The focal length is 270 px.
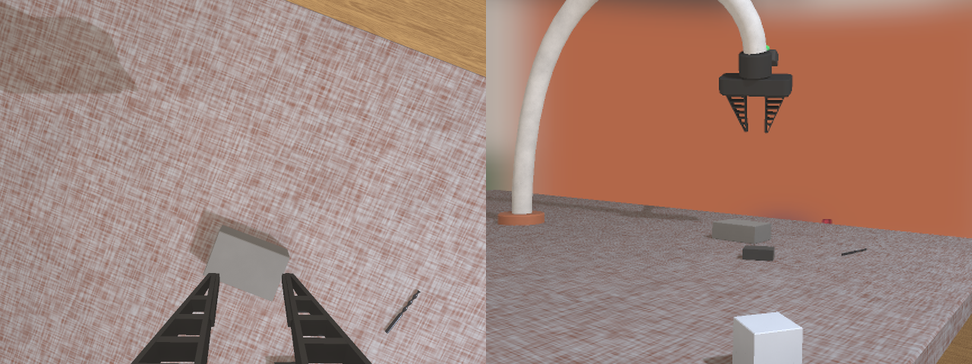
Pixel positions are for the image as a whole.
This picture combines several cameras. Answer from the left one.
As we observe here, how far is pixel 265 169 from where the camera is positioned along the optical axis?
324mm

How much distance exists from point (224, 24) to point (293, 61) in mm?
93

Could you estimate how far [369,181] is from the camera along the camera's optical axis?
317 millimetres

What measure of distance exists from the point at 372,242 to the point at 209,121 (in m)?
0.25

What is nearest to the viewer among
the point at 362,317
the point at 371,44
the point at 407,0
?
the point at 371,44

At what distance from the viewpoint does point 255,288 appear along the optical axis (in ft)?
1.00

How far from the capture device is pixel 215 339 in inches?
13.63

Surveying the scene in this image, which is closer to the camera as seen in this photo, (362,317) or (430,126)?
(430,126)

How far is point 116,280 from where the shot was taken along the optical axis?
0.35 metres

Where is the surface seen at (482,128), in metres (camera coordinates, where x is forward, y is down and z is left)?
(0.305, -0.062, -0.275)

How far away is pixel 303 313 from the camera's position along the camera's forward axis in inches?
13.23

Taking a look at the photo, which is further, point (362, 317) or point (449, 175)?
point (362, 317)

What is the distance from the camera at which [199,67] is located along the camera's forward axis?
0.32 meters

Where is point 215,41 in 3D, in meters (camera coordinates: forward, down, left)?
(0.315, -0.166, 0.033)

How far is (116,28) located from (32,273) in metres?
0.34

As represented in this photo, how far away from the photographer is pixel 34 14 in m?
0.33

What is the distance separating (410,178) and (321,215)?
11.2 centimetres
